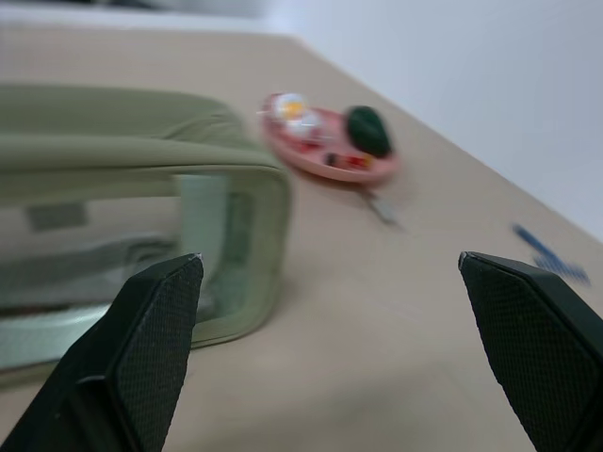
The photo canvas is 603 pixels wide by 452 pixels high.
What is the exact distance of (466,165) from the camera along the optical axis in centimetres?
60.5

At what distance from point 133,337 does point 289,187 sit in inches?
5.83

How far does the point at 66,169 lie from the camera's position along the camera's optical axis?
5.91 inches

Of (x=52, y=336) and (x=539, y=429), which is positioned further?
(x=52, y=336)

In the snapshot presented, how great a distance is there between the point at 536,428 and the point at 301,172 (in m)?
0.407

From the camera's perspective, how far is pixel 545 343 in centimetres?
6.8

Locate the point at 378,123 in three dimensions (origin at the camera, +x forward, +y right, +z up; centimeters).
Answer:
(50.5, 11.1, 14.1)

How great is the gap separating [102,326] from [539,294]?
8.1 cm

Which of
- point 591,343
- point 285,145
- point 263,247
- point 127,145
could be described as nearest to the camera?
point 591,343

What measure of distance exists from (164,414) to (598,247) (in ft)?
2.044

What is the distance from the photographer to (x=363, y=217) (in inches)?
16.83

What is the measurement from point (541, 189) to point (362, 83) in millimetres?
394

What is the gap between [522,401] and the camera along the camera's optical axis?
75mm

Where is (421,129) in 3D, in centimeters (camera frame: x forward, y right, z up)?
(66.8, 22.5, 17.7)

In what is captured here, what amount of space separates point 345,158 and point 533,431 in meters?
0.410

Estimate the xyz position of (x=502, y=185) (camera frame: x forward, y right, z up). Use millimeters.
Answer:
(583, 326, 67)

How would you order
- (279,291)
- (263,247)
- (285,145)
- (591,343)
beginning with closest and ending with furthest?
(591,343) → (263,247) → (279,291) → (285,145)

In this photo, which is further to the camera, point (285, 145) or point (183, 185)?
point (285, 145)

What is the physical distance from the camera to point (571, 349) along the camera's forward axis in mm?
62

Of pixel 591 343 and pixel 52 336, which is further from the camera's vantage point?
pixel 52 336

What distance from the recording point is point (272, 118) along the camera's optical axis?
1.533 ft

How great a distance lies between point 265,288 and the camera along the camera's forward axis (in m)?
0.255

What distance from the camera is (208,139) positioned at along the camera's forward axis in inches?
8.03
